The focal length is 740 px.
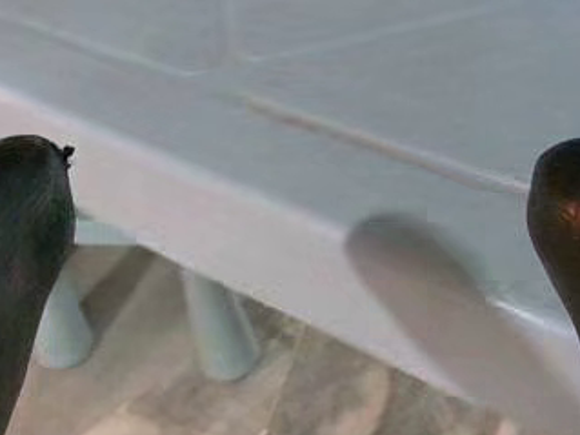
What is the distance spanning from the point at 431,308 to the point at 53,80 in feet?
0.49

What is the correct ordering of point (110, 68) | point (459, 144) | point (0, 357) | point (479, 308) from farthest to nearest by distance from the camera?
point (110, 68)
point (459, 144)
point (479, 308)
point (0, 357)

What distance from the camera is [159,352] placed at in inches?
43.28

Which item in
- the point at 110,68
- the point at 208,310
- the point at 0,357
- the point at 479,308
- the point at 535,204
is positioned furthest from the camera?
the point at 208,310

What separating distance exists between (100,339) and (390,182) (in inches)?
39.53

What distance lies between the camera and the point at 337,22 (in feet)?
0.83

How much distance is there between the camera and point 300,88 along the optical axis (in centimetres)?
22.6

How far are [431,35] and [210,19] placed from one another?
3.21 inches

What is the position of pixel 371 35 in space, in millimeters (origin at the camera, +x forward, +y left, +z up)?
(246, -28, 61)

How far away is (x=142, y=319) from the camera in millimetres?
1143

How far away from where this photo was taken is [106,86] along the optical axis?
0.784 ft

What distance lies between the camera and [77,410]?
104.6 cm

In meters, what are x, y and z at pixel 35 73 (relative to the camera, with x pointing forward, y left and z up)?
(0.250, 0.089, 0.050)

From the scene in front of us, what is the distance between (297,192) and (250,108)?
0.137 ft

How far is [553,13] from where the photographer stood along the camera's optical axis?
0.25 m

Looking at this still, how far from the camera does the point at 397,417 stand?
0.99m

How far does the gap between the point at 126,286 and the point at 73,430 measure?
24.7cm

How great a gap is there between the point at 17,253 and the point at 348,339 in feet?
0.41

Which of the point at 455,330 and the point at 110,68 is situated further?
the point at 110,68

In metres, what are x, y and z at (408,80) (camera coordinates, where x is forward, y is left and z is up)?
(0.223, -0.036, 0.042)

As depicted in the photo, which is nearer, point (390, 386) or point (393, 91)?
point (393, 91)

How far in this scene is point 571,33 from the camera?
0.23 metres
